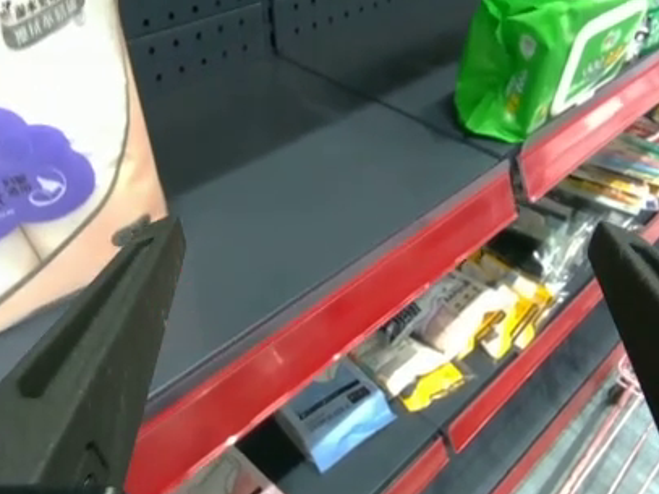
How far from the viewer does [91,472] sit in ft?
0.26

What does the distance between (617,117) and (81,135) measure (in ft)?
1.48

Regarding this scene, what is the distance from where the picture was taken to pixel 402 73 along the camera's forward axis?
1.719 ft

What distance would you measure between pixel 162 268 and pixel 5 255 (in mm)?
206

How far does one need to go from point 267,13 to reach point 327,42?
0.07m

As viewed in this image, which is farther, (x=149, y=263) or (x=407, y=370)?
(x=407, y=370)

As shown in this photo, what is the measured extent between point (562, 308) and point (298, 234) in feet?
1.97

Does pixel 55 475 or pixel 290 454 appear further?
pixel 290 454

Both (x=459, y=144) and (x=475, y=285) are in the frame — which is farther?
(x=475, y=285)

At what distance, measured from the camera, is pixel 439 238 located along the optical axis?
36.7cm

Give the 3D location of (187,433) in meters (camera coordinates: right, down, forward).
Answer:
(-0.073, 0.096, 0.274)

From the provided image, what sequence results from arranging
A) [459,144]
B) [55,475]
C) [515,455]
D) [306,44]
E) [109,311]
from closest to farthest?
[55,475]
[109,311]
[459,144]
[306,44]
[515,455]

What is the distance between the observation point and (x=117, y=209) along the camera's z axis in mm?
297

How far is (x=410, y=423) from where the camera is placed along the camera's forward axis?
27.06 inches

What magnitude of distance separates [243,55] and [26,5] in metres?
0.35

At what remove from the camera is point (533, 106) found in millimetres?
394

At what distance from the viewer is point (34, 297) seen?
0.30 meters

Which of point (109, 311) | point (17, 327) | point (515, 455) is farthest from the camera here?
point (515, 455)

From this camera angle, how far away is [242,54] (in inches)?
21.93

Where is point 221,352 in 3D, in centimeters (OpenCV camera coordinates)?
(-5.7, 5.6, 28.2)

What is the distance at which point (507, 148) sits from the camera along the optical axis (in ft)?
1.35

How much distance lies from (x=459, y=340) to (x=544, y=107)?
41.0cm

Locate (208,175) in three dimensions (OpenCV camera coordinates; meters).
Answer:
(-0.091, -0.053, 0.406)
